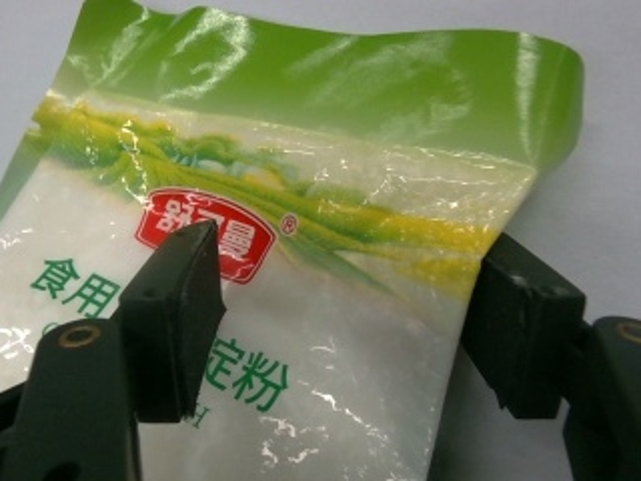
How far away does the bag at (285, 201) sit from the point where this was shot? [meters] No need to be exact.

Its depth is about 0.10 meters.

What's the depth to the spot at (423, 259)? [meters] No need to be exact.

It's 0.09 meters away.

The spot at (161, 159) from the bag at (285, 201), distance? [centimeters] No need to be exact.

Straight line: 4 centimeters.

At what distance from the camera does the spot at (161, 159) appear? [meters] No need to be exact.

Its depth is about 0.12 meters.

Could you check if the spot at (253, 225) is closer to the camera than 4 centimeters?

No

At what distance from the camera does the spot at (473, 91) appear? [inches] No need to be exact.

Maybe 4 inches.

